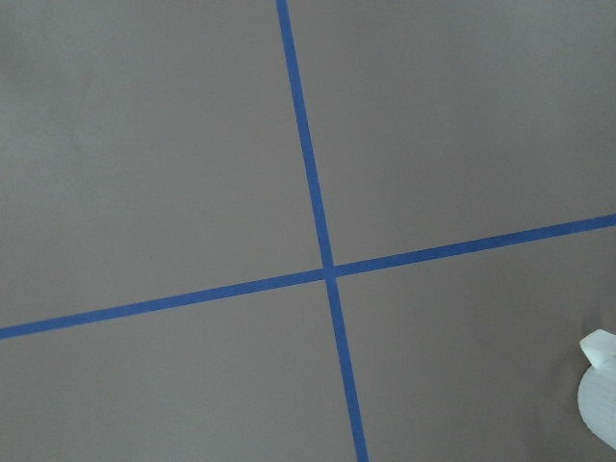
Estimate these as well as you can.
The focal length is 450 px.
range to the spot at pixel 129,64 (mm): 423
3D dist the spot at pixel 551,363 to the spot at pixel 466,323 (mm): 79
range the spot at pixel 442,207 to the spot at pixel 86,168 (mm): 329
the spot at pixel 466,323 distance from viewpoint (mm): 389
